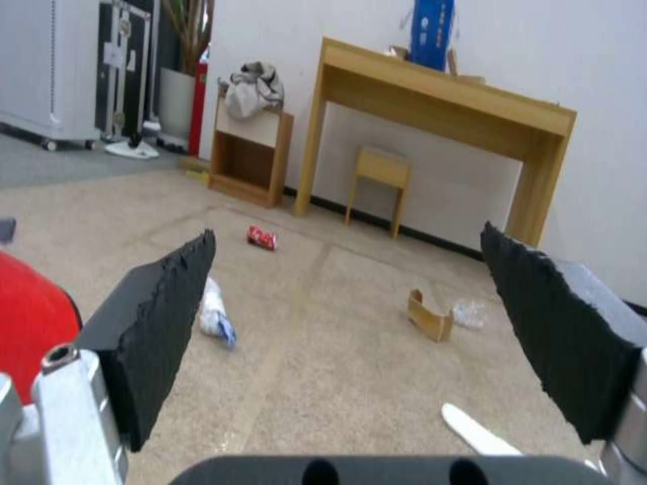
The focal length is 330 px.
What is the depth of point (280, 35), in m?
2.31
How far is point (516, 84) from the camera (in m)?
2.08
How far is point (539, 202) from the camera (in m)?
1.80
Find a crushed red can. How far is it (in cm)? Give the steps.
Pixel: (257, 236)
Edge pixels: (246, 232), (276, 242)
Size in the image = √((276 − 246)² + (242 − 232)²) = 32 px
True size ≈ 12.7 cm
Depth = focal length × true size / size in the image = 330 × 12.7 / 32 = 131.0 cm
